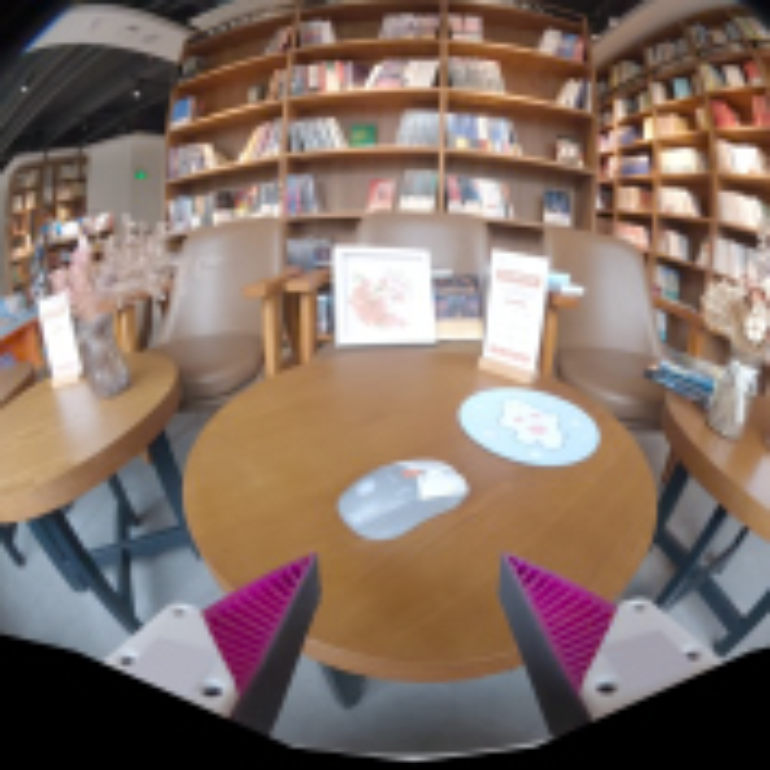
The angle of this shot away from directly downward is 65 deg.
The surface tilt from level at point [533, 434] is 1 deg.
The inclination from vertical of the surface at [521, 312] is 1 deg.
